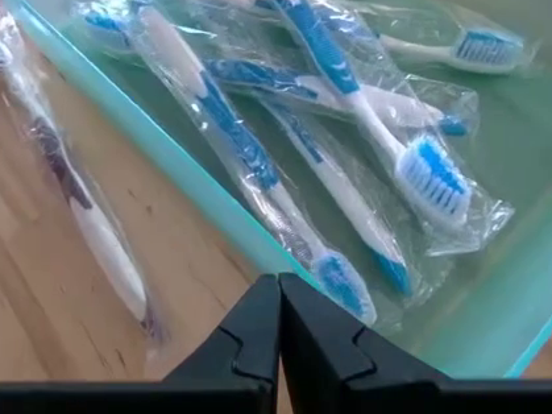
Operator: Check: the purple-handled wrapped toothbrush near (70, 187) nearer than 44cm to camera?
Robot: Yes.
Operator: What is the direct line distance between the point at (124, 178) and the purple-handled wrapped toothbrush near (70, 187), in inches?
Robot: Close to 0.9in.
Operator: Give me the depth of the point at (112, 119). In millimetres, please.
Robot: The camera is 199mm from the point at (112, 119).
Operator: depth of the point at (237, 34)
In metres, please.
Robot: 0.208m.
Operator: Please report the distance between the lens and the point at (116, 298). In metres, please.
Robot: 0.164m or so.
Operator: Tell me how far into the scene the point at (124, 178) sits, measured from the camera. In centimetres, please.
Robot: It's 18.6cm away.
